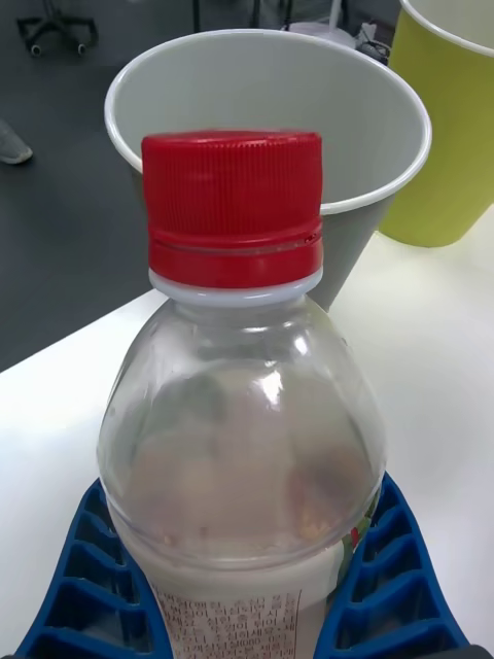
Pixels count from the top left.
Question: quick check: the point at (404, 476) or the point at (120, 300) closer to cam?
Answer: The point at (404, 476)

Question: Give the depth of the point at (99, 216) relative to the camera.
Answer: 157 cm

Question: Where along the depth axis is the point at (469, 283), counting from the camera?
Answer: 50 cm

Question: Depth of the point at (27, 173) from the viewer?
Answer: 166 cm

